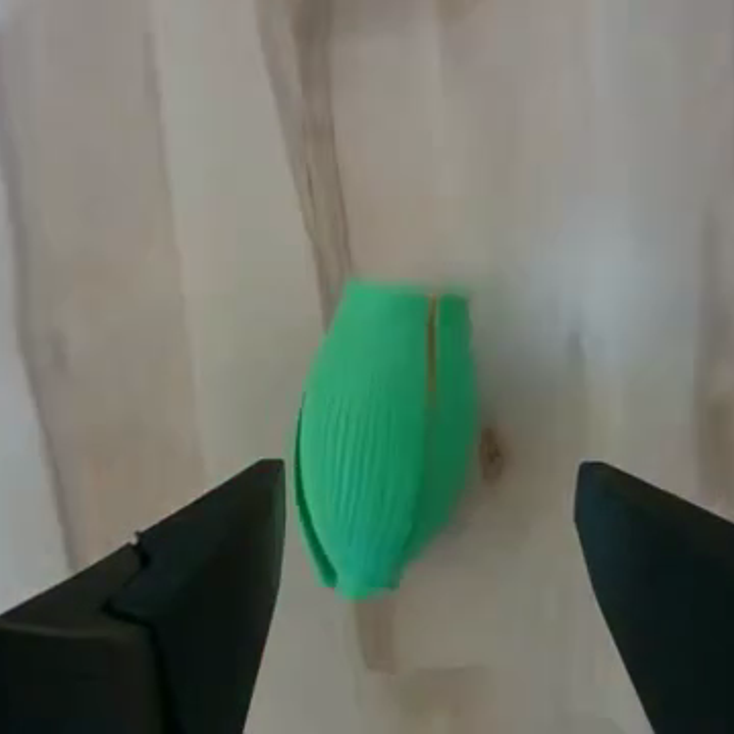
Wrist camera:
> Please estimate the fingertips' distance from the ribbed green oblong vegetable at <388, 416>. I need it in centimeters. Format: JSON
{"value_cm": 8.1}
